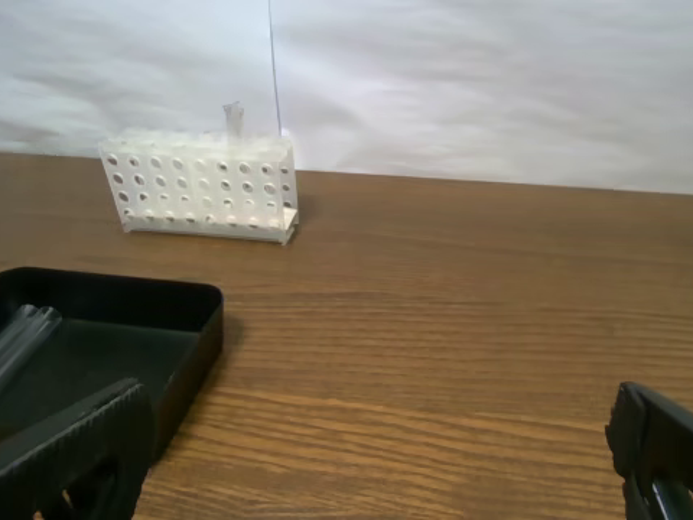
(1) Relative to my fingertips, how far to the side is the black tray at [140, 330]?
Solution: Left by 0.19 metres
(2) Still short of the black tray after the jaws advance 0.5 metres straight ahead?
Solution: No
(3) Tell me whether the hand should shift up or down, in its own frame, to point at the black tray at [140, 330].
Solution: Down
